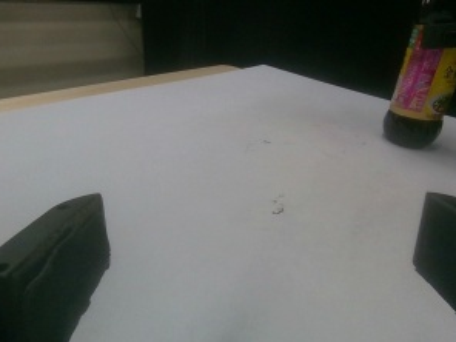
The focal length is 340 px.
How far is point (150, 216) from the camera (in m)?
0.244
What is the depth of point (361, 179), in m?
0.327
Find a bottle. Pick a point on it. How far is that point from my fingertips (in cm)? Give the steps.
Where the fingertips would meet: pixel (256, 207), depth: about 11.4 cm
Bottle: pixel (433, 65), depth: about 35.9 cm
Ahead = object depth - fingertip depth = 35.9 - 11.4 = 24.5 cm
Right of the fingertips: about 21.3 cm
Down from the fingertips: about -13.7 cm
Distance = sqrt(ahead^2 + right^2 + down^2) = sqrt(24.5^2 + 21.3^2 + (-13.7)^2) = 35.2 cm
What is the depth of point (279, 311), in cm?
18.5
